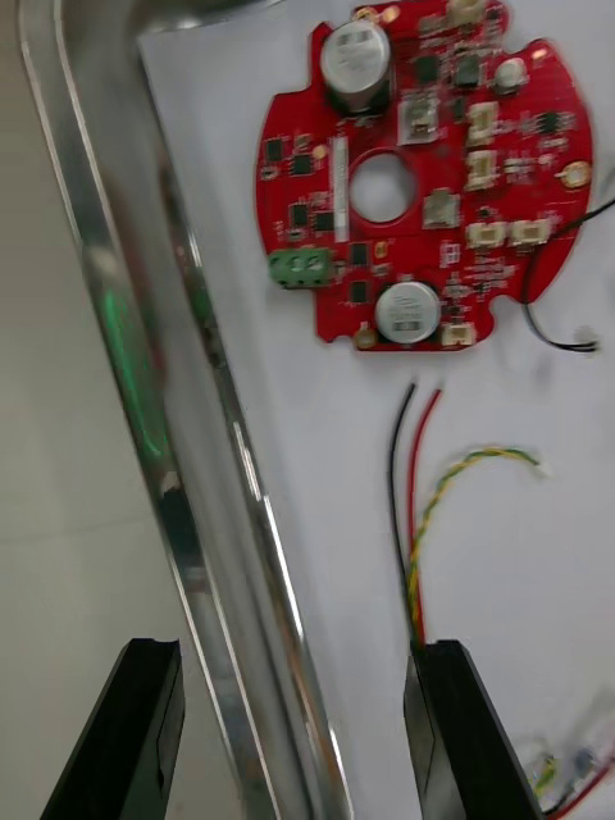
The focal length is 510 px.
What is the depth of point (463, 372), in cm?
15.7
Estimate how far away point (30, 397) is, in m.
0.168
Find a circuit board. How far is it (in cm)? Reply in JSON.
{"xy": [493, 158], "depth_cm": 13.2}
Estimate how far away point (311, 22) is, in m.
0.138
